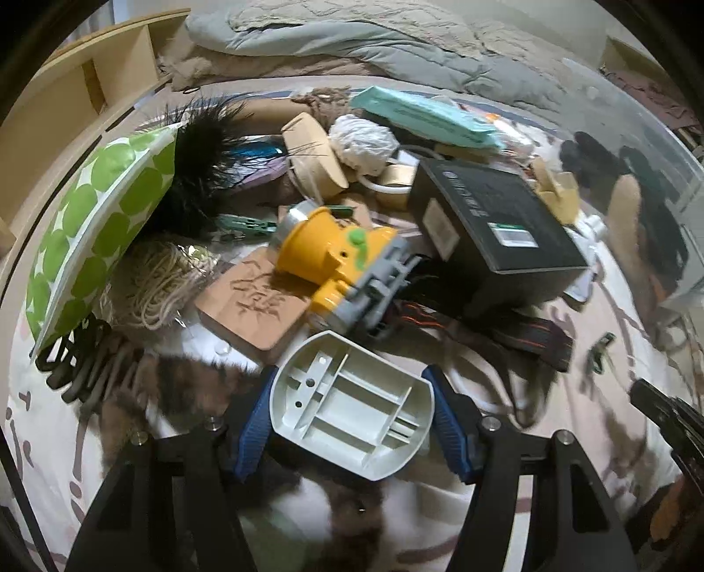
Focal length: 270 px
measured depth of pixel x=575, y=325 (inches)	7
range to pixel x=382, y=311 (inches)	5
pixel x=407, y=99 behind pixel x=335, y=444 (depth) (inches)	3
spatial distance pixel x=335, y=444 to pixel x=407, y=99 (inches)	10
Euclidean distance pixel x=382, y=311 to pixel x=230, y=474 (inches)	4
